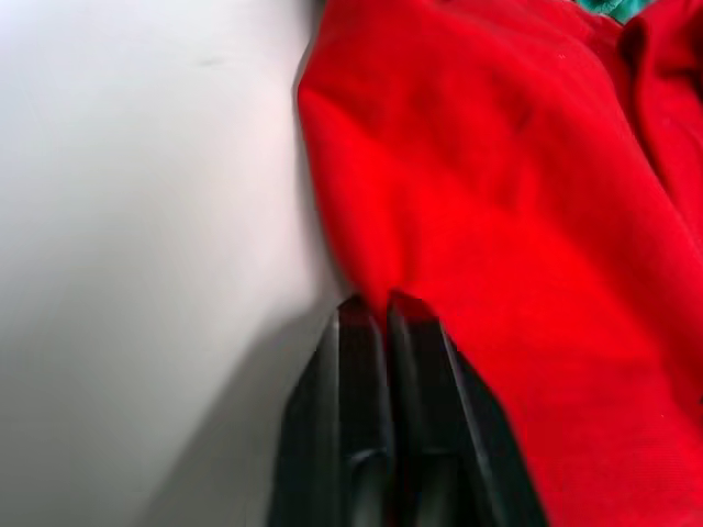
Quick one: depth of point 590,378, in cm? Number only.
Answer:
10.6
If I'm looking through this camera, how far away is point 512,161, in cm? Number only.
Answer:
11.7
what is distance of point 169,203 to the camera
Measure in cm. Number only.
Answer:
8.9
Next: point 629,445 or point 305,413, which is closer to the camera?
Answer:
point 305,413
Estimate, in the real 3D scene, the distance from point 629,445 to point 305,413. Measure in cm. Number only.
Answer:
8.4
